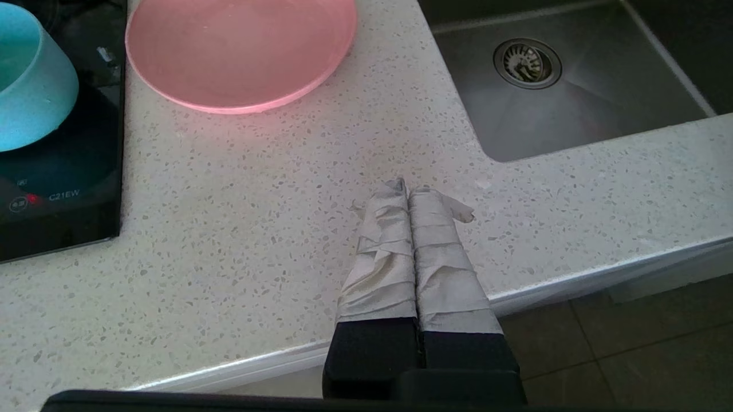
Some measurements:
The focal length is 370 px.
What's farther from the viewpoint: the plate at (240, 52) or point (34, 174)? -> I'd go with the plate at (240, 52).
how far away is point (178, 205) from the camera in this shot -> Roughly 0.283 meters.
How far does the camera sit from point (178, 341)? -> 0.242 meters.
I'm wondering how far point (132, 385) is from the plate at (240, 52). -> roughly 0.281 meters
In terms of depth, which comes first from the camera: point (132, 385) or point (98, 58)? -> Point (132, 385), it seems.
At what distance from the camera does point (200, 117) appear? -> Roughly 0.317 meters from the viewpoint.
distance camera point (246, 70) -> Approximately 0.331 meters.
